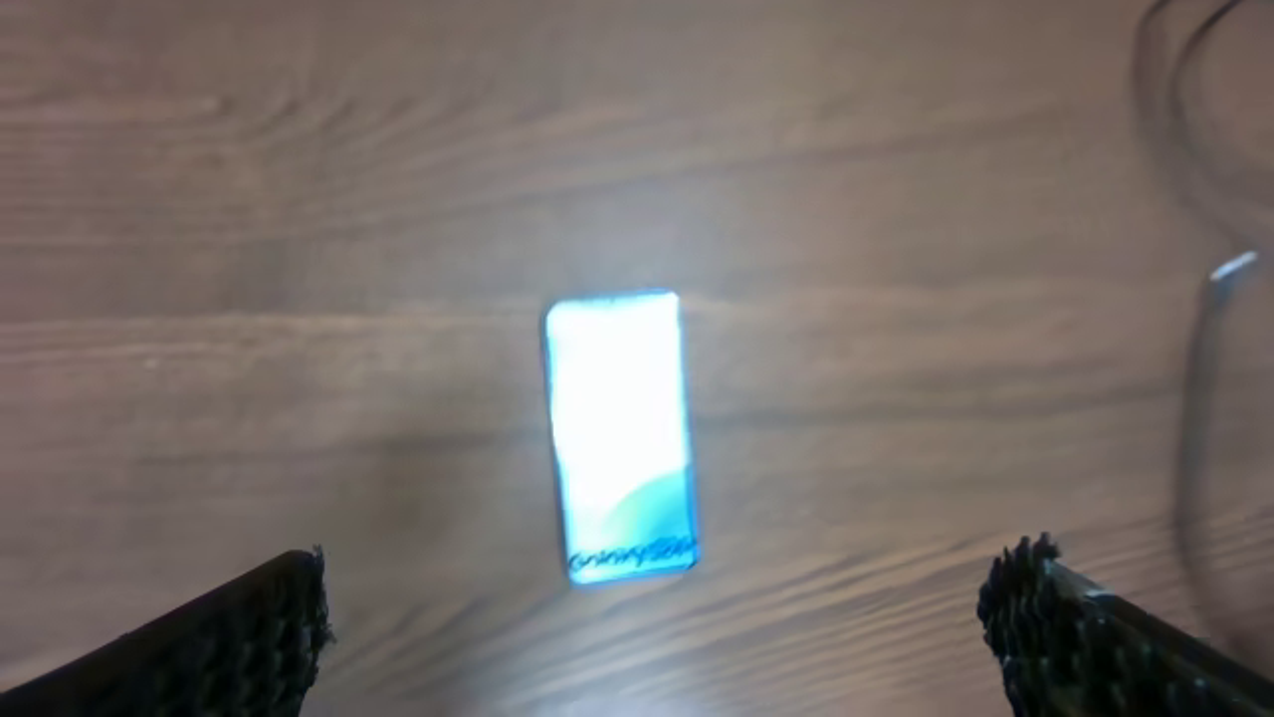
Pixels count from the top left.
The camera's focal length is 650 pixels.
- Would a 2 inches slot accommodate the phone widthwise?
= No.
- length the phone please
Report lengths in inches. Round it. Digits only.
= 6
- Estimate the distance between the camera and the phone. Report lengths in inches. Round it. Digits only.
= 15
